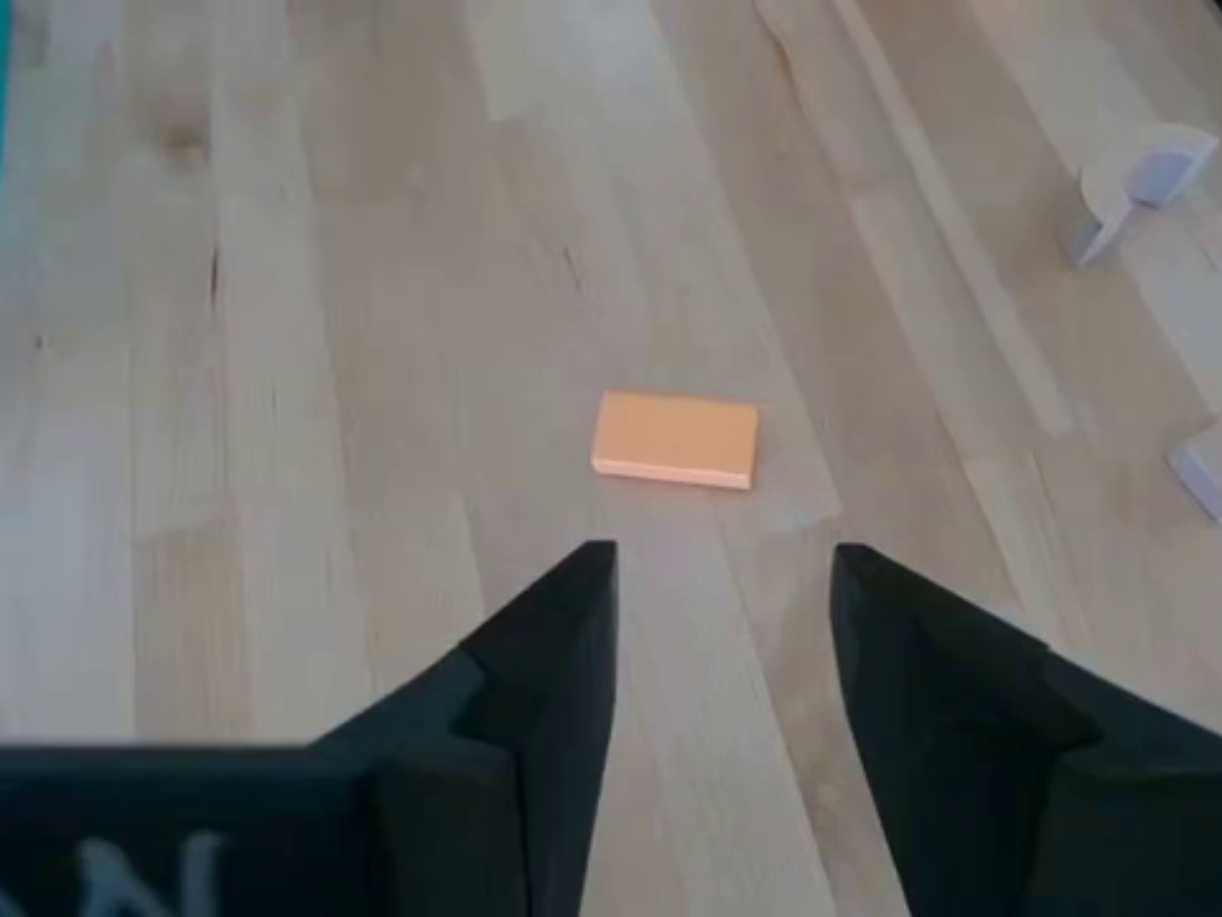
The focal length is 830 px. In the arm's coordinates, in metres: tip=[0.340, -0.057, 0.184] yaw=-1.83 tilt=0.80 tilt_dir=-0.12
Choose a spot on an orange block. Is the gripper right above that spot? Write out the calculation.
Orange block: at (681, 439)
Going straight down, the gripper lands at: (755, 747)
Gap right in the image ≈ -0.022 m
Gap up in the image ≈ 0.110 m
Image right, in the arm's axes = (cos(yaw), sin(yaw)) = (cos(-1.83), sin(-1.83)) = (-0.256, -0.967)
Image up, in the arm's axes = (-sin(yaw), cos(yaw)) = (0.967, -0.256)
Move = gap right × image right + gap up × image up = -0.022 × (-0.256, -0.967) + 0.110 × (0.967, -0.256) = (0.112, -0.007) m
Goal = tip + move = (0.340, -0.057) + (0.112, -0.007) = (0.452, -0.064) m
Distance to move = √(0.112² + (-0.007)²) = 0.112 m
Lined up (within 0.02 m)? 0.112 ≥ 0.02, so no
